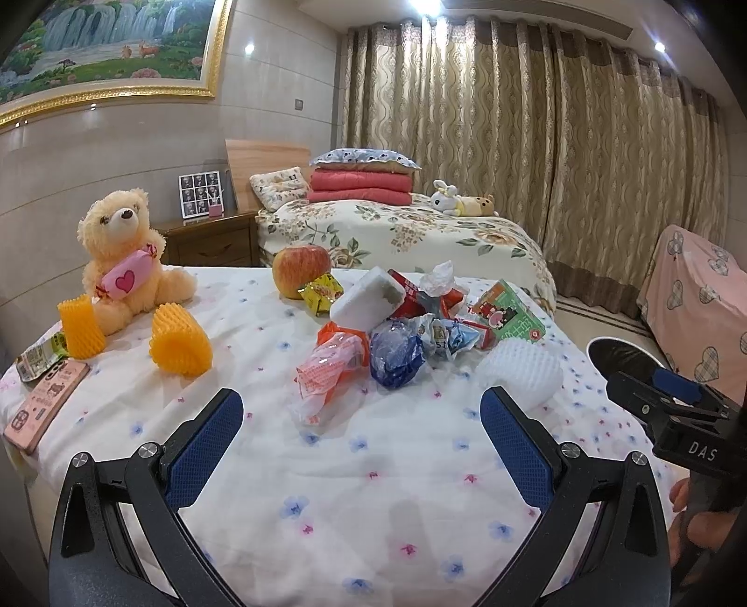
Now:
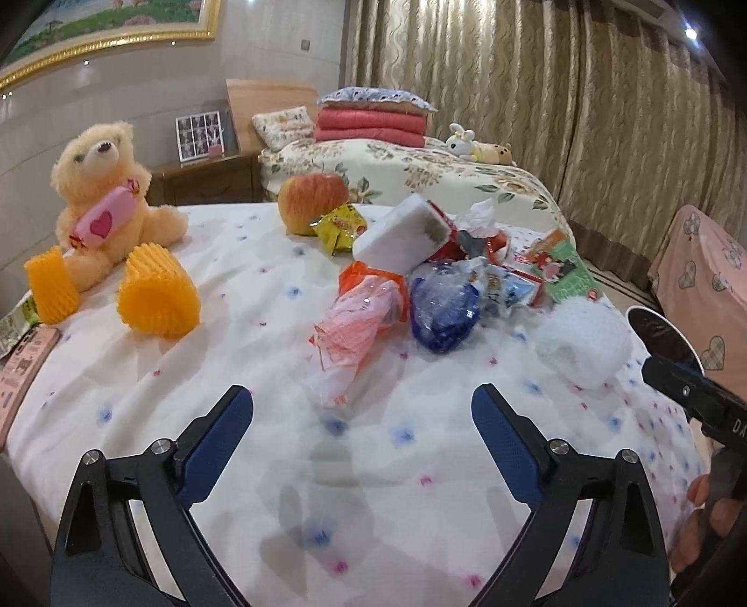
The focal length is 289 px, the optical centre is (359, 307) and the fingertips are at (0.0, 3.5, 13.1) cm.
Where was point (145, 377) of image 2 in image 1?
[171, 403]
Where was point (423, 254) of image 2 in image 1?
[384, 314]
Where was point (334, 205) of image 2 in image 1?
[318, 274]
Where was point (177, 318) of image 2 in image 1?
[195, 362]
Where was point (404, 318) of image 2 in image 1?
[365, 363]
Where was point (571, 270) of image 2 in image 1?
[513, 316]
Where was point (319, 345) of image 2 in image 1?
[299, 382]
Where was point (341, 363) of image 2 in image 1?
[313, 392]
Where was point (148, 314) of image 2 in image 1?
[173, 358]
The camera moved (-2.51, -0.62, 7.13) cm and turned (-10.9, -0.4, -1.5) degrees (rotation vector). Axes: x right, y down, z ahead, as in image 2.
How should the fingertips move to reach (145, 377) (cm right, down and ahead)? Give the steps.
Match in image 1: (171, 403)
Lens distortion: too large to triangulate
Estimated depth ≈ 15.1 cm
Right of the camera ≈ -14.4 cm
Down from the camera ≈ 4.7 cm
From the fingertips = (right, down, depth) − fingertips = (-14.4, 4.7, 15.1) − (0.0, 3.5, 13.1) = (-14.4, 1.2, 2.0) cm
Between the fingers? no
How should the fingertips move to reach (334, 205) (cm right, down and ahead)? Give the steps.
Match in image 1: (318, 274)
Lens distortion: small
With the camera's turn undone = (318, 274) rotated by (10.9, 0.4, 1.5) degrees = (320, 215)
Disparity in x = 320 − 334 = -14 px
Pixels from centre = 320 − 359 = -39 px
Depth = (focal length × move right − pixels from centre × move ahead) / disparity = (289 × (-2.51) − (-39) × 7.13) / (-14) = (-725.39 − (-278.07)) / (-14) = -447.32 / (-14) = 32.0 cm
Right of the camera ≈ -2.9 cm
Down from the camera ≈ -11.7 cm
From the fingertips = (right, down, depth) − fingertips = (-2.9, -11.7, 32.0) − (0.0, 3.5, 13.1) = (-2.9, -15.2, 18.9) cm
Between the fingers? no
